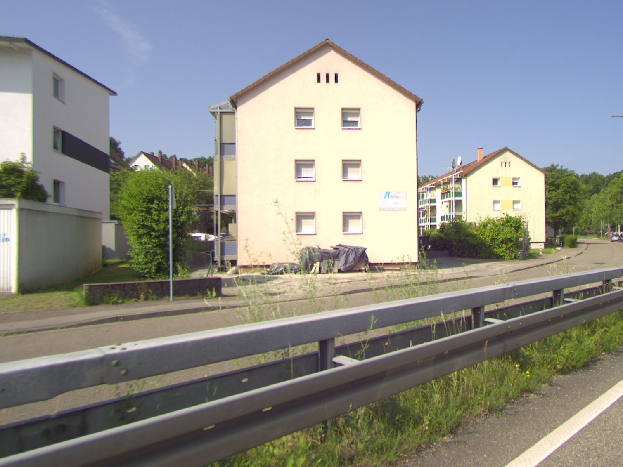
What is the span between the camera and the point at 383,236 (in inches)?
829

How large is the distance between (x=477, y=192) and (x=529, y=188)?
6146mm

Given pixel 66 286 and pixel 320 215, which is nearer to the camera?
pixel 66 286

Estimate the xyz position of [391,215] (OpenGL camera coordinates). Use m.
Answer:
(4.16, 0.93, -21.04)

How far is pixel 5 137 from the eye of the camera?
2085 centimetres

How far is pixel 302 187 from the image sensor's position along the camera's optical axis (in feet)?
68.9

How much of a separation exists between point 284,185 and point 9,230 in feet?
39.1

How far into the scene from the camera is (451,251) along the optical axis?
31.1 m

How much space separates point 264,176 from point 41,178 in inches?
449

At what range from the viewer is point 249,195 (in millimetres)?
20971

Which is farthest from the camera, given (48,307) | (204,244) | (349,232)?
(204,244)

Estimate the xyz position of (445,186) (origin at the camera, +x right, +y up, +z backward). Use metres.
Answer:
(16.35, 5.47, -48.89)

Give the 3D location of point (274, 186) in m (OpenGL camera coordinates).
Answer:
(-1.83, 2.32, -20.99)

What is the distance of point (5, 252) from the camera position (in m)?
11.3

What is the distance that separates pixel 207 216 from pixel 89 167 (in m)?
29.9

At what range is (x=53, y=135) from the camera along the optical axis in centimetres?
2425

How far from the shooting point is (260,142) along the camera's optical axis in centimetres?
2099

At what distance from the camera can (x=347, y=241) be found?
21.0 meters

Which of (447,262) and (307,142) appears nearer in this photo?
(307,142)

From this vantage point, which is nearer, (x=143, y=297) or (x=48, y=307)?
(x=48, y=307)

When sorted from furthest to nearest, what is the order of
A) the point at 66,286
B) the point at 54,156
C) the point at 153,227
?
the point at 54,156, the point at 153,227, the point at 66,286

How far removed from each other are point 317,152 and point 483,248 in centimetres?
1568

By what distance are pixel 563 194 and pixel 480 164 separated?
27.0 metres
